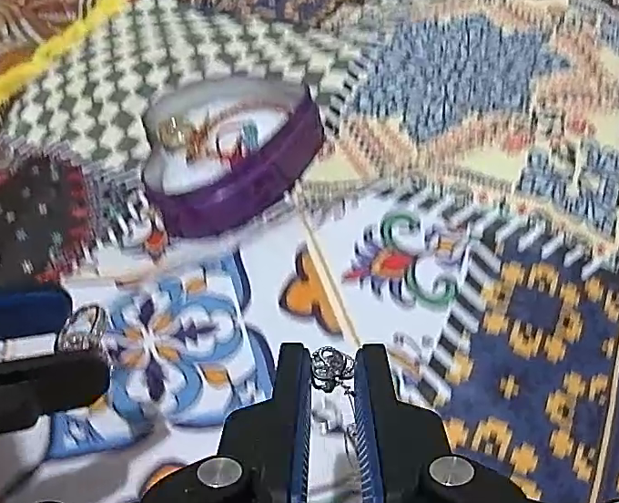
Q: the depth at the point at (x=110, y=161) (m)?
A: 0.346 m.
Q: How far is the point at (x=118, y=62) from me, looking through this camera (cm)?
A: Roughly 38.3 cm from the viewpoint.
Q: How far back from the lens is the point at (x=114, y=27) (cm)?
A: 42.7 cm from the camera.
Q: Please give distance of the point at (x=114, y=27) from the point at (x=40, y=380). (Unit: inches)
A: Around 14.9 in.
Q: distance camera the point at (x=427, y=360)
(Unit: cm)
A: Roughly 18.8 cm from the viewpoint.
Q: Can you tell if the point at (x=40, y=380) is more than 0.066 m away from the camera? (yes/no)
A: Yes.
